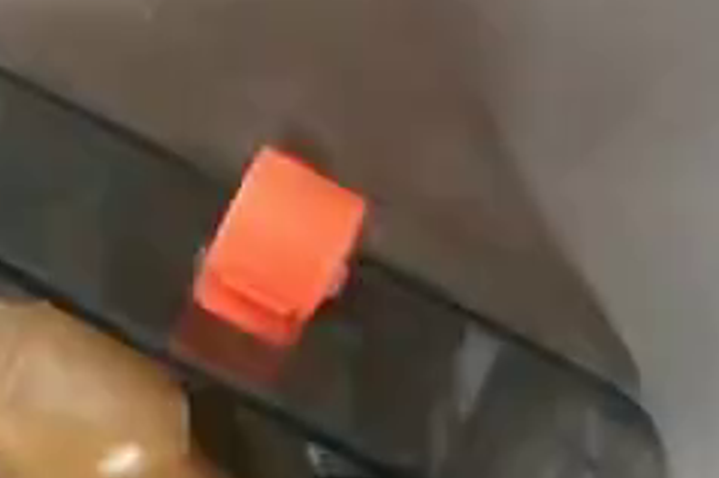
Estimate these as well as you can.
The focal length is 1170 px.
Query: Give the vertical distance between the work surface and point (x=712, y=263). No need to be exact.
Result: 0 centimeters
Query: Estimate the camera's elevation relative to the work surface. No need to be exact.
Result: 14 centimeters
